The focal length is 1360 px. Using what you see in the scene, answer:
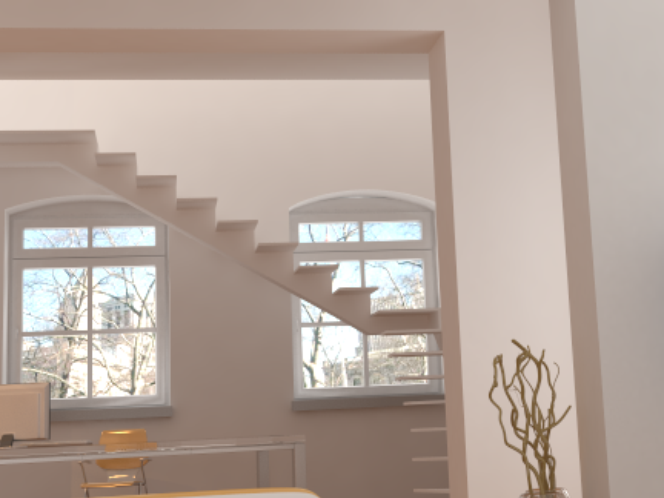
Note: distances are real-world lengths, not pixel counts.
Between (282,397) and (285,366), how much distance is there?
0.25 meters

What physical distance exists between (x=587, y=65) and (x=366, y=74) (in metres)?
5.17

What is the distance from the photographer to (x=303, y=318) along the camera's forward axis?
13.5 metres

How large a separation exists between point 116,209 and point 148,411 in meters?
1.76

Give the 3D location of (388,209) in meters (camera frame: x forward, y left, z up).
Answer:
(11.94, -0.49, 0.35)

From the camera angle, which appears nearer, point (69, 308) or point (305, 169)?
point (305, 169)

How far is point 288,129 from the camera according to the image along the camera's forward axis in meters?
11.6

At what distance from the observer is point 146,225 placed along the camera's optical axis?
459 inches

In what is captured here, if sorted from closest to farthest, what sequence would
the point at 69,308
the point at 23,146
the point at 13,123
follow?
1. the point at 23,146
2. the point at 13,123
3. the point at 69,308

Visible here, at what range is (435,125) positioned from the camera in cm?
802

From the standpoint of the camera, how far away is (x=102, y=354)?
13232 millimetres

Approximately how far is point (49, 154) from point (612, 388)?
6.56 meters

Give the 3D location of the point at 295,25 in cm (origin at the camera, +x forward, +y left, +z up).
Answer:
(760, 20, 125)

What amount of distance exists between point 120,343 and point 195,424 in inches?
92.0

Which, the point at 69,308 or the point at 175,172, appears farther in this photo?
the point at 69,308

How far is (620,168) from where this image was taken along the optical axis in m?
5.15

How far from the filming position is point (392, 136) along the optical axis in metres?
11.7

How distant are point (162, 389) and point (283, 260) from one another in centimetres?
166

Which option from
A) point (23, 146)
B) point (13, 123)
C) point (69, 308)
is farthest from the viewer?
point (69, 308)

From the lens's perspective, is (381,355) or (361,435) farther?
(381,355)

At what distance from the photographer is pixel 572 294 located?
211 inches

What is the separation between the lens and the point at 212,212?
10.7m

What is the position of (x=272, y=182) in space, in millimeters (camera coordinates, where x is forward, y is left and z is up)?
(11492, 494, 565)
